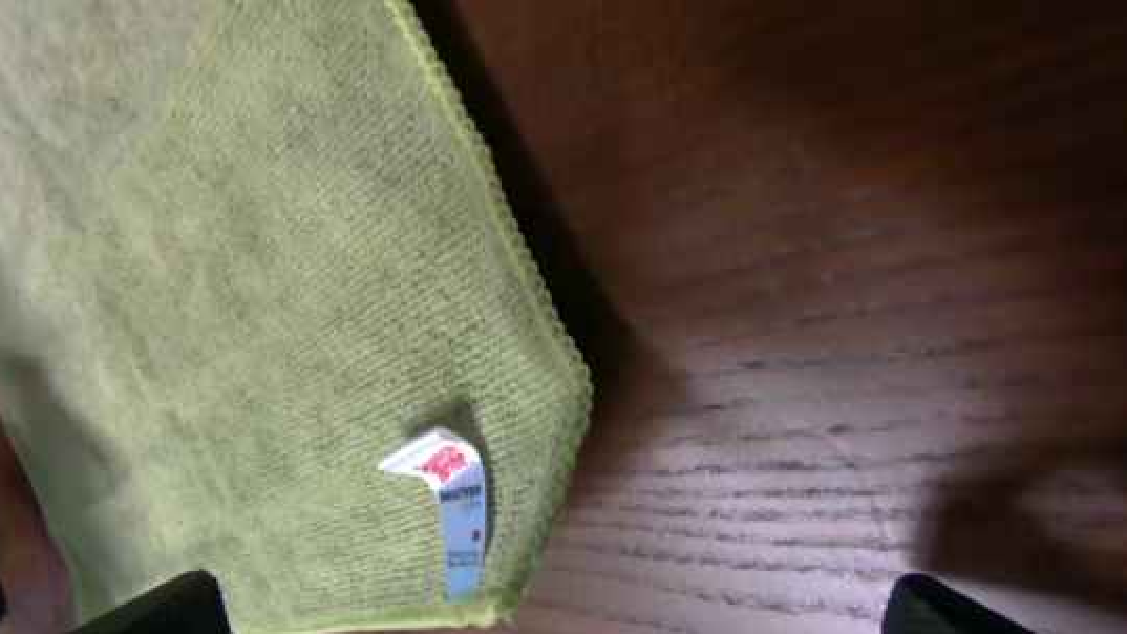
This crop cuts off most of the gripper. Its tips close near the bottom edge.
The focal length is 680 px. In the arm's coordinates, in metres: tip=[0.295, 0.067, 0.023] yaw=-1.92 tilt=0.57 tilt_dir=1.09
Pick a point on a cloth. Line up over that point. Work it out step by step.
Cloth: at (189, 189)
Where the gripper would land: (653, 507)
Error right in the picture ≈ -0.135 m
Error up in the picture ≈ 0.049 m
Picture right, in the arm's axes = (cos(yaw), sin(yaw)) = (cos(-1.92), sin(-1.92)) = (-0.342, -0.940)
Picture up, in the arm's axes = (-sin(yaw), cos(yaw)) = (0.940, -0.342)
Move = error right × picture right + error up × picture up = -0.135 × (-0.342, -0.940) + 0.049 × (0.940, -0.342) = (0.092, 0.110) m
Goal = tip + move = (0.295, 0.067) + (0.092, 0.110) = (0.387, 0.177) m
Length of the move = √(0.092² + 0.110²) = 0.143 m
Lined up before moving (within 0.02 m)? 0.143 ≥ 0.02, so no
